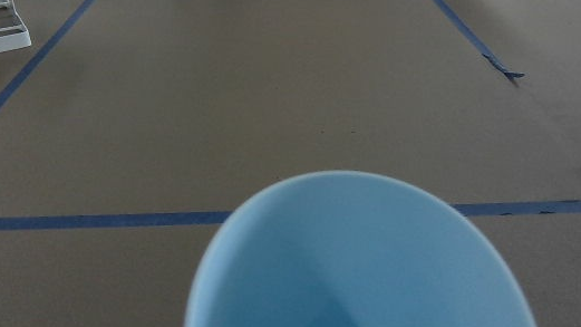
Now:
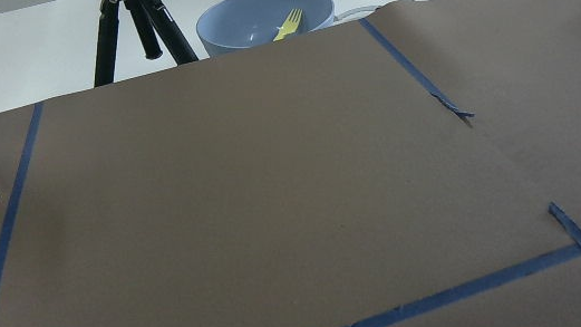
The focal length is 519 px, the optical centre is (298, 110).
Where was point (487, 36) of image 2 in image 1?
[558, 24]
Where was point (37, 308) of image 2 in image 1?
[30, 128]
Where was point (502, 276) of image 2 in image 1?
[514, 207]
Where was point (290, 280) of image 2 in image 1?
[284, 161]
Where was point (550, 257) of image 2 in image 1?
[573, 204]
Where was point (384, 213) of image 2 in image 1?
[401, 133]
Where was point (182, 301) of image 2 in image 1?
[170, 154]
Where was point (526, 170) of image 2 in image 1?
[568, 131]
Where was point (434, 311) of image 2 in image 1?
hidden
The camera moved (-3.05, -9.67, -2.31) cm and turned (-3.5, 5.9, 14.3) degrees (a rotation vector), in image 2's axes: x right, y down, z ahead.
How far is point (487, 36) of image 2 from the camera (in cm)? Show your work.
Match in image 1: (558, 24)
Lens distortion: small
With the camera's turn undone = (558, 24) rotated by (3.5, -5.9, -14.3) degrees = (466, -58)
Disparity in y = -58 - 36 = -94 px
Pixels from centre = -58 - 110 = -168 px
Depth = (focal length * move down - pixels from centre * move ahead) / disparity = (519 * (-9.67) - (-168) * (-2.31)) / (-94) = (-5018.73 - 388.08) / (-94) = -5406.81 / (-94) = 57.5 cm
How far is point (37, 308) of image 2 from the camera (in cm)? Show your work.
Match in image 1: (30, 128)
Lens distortion: small
With the camera's turn undone = (30, 128) rotated by (3.5, -5.9, -14.3) degrees = (-30, 173)
Disparity in y = 173 - 308 = -135 px
Pixels from centre = 173 - 110 = 63 px
Depth = (focal length * move down - pixels from centre * move ahead) / disparity = (519 * (-9.67) - 63 * (-2.31)) / (-135) = (-5018.73 - (-145.53)) / (-135) = -4873.2 / (-135) = 36.1 cm
